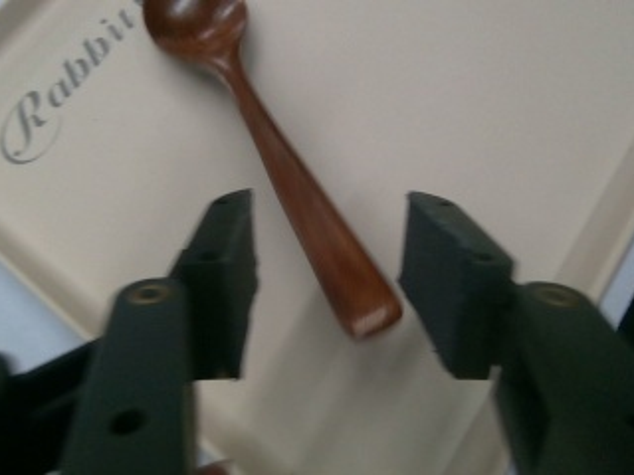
[request] The tray at (496, 109) is how far from the wooden spoon at (278, 159)? Report lengths in mm.
[reply] 80 mm
[request] Pixel (391, 24) or pixel (290, 380): which one is nearer the camera?
[reply] pixel (290, 380)
[request] Do you think pixel (286, 58) or pixel (603, 274) is closer to the camera?
[reply] pixel (603, 274)
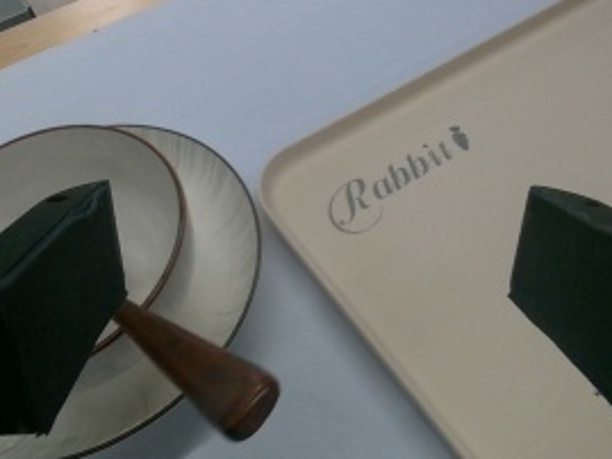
[request] Pixel (83, 3) is how far from pixel (133, 203)? Report lengths in mm.
[reply] 330 mm
[request] The small cream plate at (7, 194) or the larger ribbed plate at (217, 232): which one is nearer the camera?
[reply] the small cream plate
[request] Do you think pixel (137, 378) or pixel (133, 203) is closer to the camera?
[reply] pixel (137, 378)
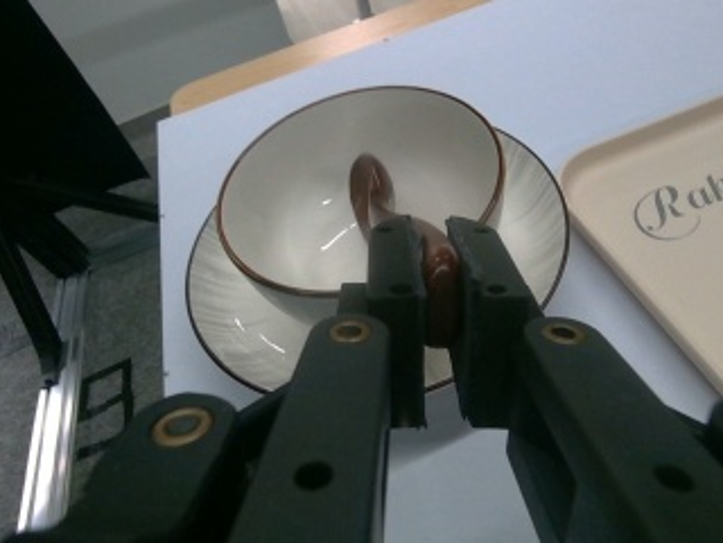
[request] The white ribbed plate at (532, 213) is how far from the white bowl at (290, 193)? Report lengths in mm.
[reply] 116 mm
[request] Pixel (536, 492) or the white bowl at (290, 193): which one is nearer the camera?
[reply] pixel (536, 492)
[request] Do you think pixel (249, 46) or the white ribbed plate at (532, 213) is closer to the camera?
[reply] the white ribbed plate at (532, 213)
